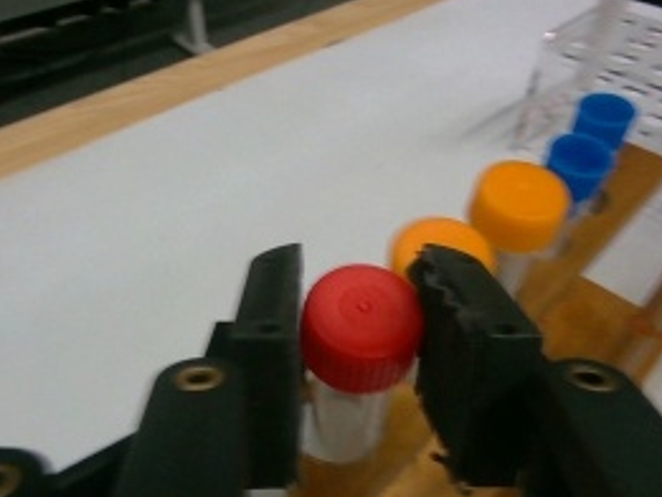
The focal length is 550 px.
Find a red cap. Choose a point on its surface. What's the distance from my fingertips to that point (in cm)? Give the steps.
Where the fingertips would meet: at (356, 310), depth ~ 11.4 cm
Red cap: at (363, 310), depth ~ 8.8 cm
Forward = object depth - fingertip depth = 8.8 - 11.4 = -2.6 cm
Right of the fingertips ~ -0.1 cm
Down from the fingertips ~ -0.2 cm
Distance = sqrt(forward**2 + right**2 + down**2) = sqrt((-2.6)**2 + (-0.1)**2 + (-0.2)**2) = 2.6 cm
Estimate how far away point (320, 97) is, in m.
0.405
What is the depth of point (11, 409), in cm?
22.7
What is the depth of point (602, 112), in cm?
15.8
